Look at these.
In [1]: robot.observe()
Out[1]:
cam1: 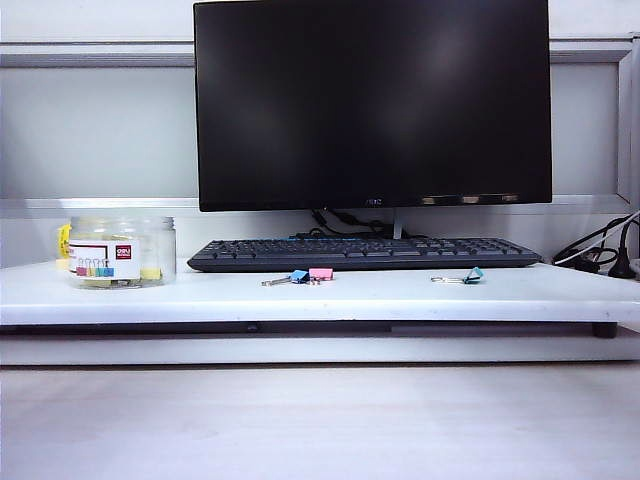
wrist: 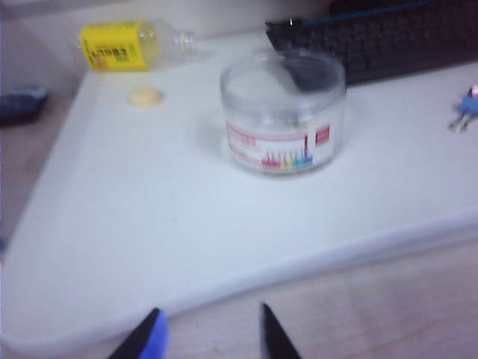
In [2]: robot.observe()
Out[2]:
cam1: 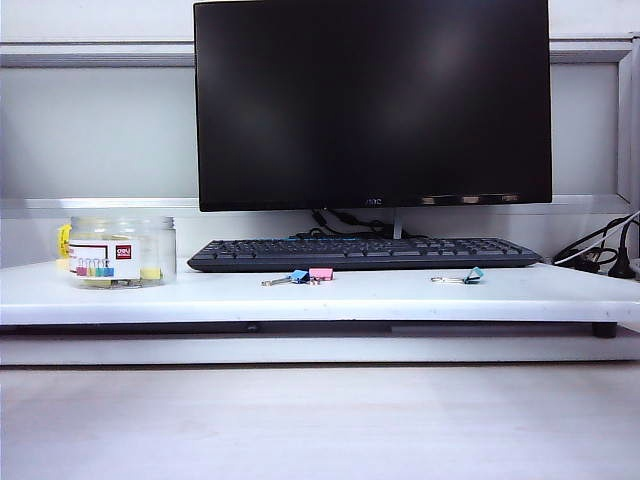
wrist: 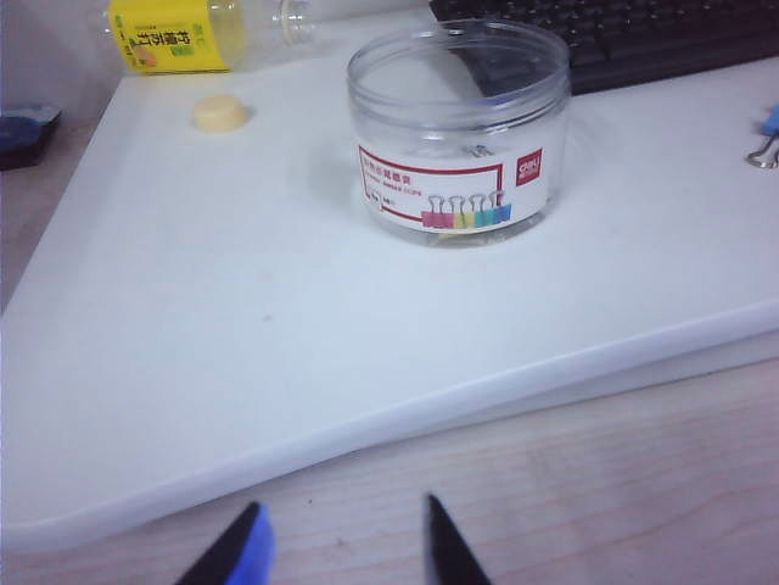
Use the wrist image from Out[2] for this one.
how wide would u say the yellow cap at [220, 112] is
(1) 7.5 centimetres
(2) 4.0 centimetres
2

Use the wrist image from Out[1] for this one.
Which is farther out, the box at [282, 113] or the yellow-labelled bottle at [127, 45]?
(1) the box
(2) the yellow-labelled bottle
2

